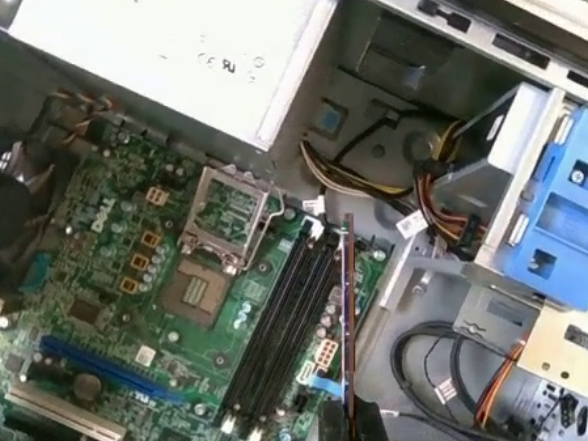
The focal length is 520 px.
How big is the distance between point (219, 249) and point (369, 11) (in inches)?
7.68

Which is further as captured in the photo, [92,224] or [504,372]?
[92,224]

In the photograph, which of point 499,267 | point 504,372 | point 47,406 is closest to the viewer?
point 499,267

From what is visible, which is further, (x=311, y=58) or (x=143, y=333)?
(x=143, y=333)

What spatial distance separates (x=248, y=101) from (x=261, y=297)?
177 mm

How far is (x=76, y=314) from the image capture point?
0.376 m

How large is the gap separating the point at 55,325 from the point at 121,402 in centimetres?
7.4

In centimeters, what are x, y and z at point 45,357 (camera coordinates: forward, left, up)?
(37.3, 18.0, -10.0)

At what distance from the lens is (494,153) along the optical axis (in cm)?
23.4

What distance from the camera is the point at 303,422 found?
1.218 ft

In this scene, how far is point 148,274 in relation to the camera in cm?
37.6

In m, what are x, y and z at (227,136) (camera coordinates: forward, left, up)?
(0.249, 0.031, 0.039)

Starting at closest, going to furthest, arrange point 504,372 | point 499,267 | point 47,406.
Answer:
1. point 499,267
2. point 504,372
3. point 47,406

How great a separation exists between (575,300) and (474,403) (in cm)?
15.4

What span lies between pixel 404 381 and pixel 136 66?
0.277 meters

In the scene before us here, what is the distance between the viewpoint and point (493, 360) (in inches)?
15.02

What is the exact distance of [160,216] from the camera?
380mm

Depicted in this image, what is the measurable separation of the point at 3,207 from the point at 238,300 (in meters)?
0.163

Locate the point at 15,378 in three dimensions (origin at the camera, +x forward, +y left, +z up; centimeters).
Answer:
(37.4, 20.3, -11.5)

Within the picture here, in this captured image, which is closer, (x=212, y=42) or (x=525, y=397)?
(x=212, y=42)

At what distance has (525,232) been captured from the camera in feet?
0.736

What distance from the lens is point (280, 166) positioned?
1.058ft

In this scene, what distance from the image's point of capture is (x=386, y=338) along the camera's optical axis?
38.8cm
